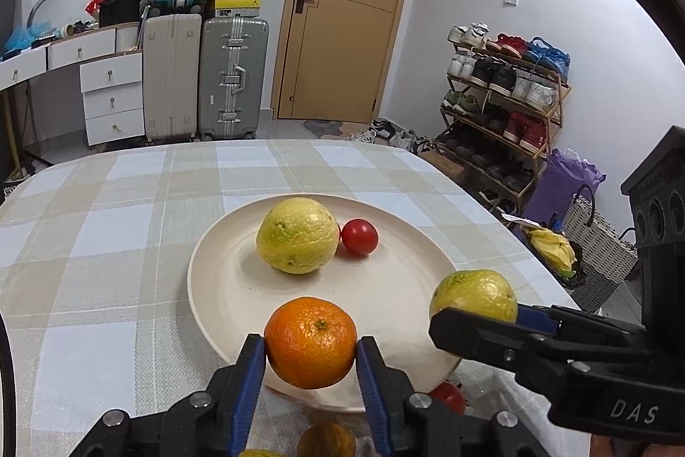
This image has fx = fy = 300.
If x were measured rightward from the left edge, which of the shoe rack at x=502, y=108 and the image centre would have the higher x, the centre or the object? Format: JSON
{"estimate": "the object"}
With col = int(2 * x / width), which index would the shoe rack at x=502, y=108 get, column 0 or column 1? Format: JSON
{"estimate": "column 1"}
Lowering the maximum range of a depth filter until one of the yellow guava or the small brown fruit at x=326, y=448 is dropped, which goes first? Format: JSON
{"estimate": "the yellow guava"}
